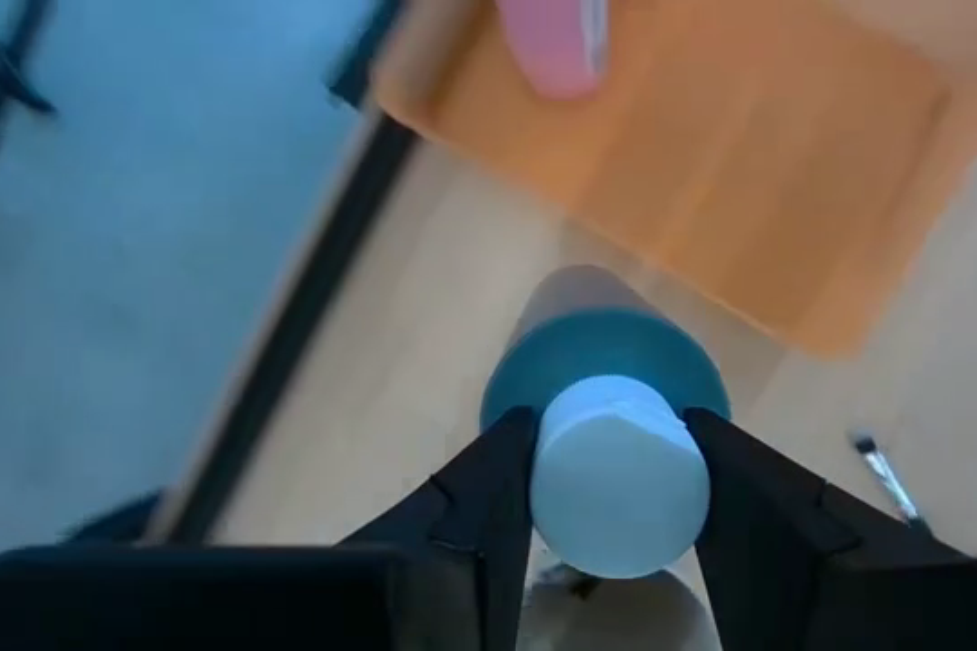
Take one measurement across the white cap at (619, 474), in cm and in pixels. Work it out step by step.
Real size ≈ 3.2 cm
Edge pixels: (619, 377), (619, 577)
Apparent size = 577 − 377 = 200 px
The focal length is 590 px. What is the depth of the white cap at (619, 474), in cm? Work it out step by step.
Depth = focal length × real size / apparent size = 590 × 3.2 / 200 = 9.4 cm
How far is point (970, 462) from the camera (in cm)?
31.3
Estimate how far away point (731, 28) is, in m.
0.32
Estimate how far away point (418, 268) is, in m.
0.34
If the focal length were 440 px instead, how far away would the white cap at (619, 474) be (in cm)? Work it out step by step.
Depth = focal length × real size / apparent size = 440 × 3.2 / 200 = 7.0 cm
